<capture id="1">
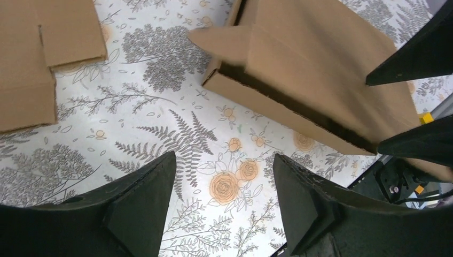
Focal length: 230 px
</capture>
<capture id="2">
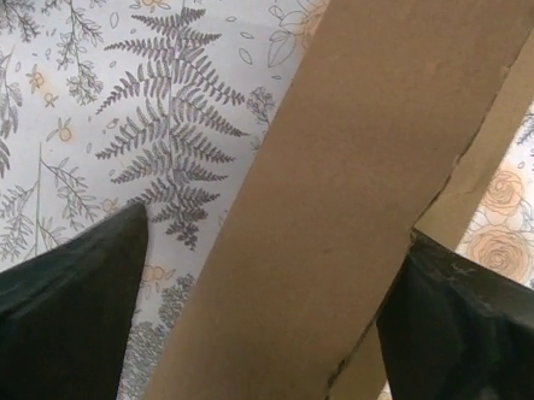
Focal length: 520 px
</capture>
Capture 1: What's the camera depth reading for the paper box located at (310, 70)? 21.1 cm
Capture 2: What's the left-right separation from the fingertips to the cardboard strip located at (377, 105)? 3.1 cm right
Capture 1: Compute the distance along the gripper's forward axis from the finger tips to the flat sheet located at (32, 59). 12.2 cm
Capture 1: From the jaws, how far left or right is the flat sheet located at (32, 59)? 19.6 cm left
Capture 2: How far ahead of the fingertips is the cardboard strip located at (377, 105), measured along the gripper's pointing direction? 1.2 cm
